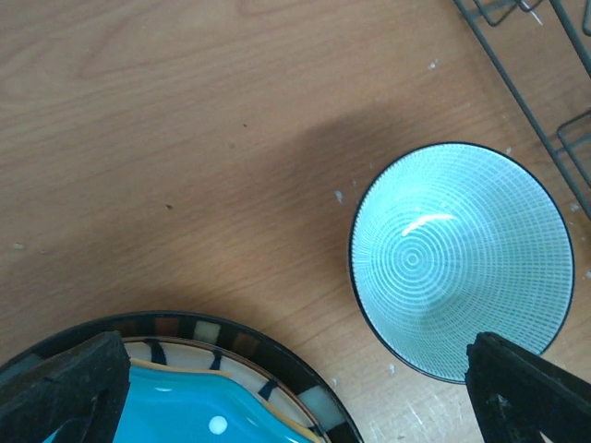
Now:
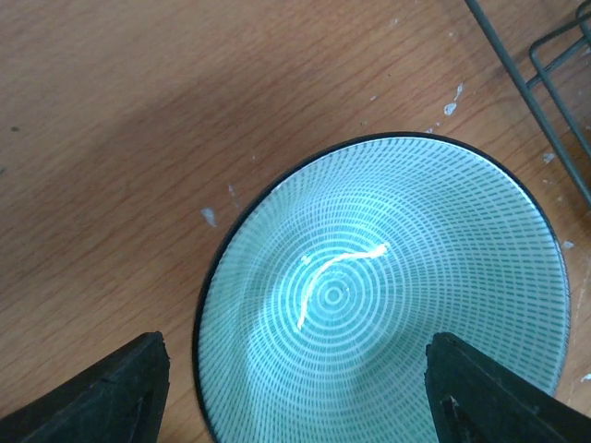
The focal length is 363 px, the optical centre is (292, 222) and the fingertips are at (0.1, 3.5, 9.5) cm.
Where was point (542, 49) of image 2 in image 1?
[566, 129]
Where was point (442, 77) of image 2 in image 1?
[497, 141]
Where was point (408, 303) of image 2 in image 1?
[463, 275]
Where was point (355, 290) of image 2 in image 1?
[427, 259]
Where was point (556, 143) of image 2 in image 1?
[580, 198]
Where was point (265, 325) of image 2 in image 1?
[369, 261]
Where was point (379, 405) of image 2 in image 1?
[438, 334]
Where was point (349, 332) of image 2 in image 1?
[420, 287]
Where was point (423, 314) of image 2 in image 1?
[474, 284]
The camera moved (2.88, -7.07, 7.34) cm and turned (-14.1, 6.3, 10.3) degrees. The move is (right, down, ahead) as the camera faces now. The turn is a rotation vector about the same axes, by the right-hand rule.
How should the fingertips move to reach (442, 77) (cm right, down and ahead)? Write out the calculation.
Match in image 1: (497, 141)
Lens distortion: small
Without the rotation = (497, 141) rotated by (14.1, -6.3, -10.3) degrees = (438, 12)
Disparity in y = 12 - 77 = -65 px
Pixels from centre = 12 - 222 = -210 px
Depth = (focal length * move down - pixels from centre * move ahead) / disparity = (363 * (-7.07) - (-210) * 7.34) / (-65) = (-2566.41 - (-1541.4)) / (-65) = -1025.01 / (-65) = 15.8 cm
Right of the camera = (x - centre x) * depth / focal length = (442 - 292) * 15.8 / 363 = 6.5 cm
Down from the camera = (y - centre y) * depth / focal length = (77 - 222) * 15.8 / 363 = -6.3 cm
Offset = (right, down, depth) - fingertips = (6.5, -6.3, 15.8) - (0.1, 3.5, 9.5) = (6.4, -9.8, 6.3) cm
Between the fingers? no
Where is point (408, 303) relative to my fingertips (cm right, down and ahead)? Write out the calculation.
Match in image 1: (463, 275)
Lens distortion: small
Without the rotation = (463, 275) rotated by (14.1, -6.3, -10.3) degrees = (416, 158)
Disparity in y = 158 - 303 = -145 px
Pixels from centre = 158 - 222 = -64 px
Depth = (focal length * move down - pixels from centre * move ahead) / disparity = (363 * (-7.07) - (-64) * 7.34) / (-145) = (-2566.41 - (-469.76)) / (-145) = -2096.65 / (-145) = 14.5 cm
Right of the camera = (x - centre x) * depth / focal length = (408 - 292) * 14.5 / 363 = 4.6 cm
Down from the camera = (y - centre y) * depth / focal length = (303 - 222) * 14.5 / 363 = 3.2 cm
Offset = (right, down, depth) - fingertips = (4.6, 3.2, 14.5) - (0.1, 3.5, 9.5) = (4.5, -0.3, 5.0) cm
Between the fingers? no
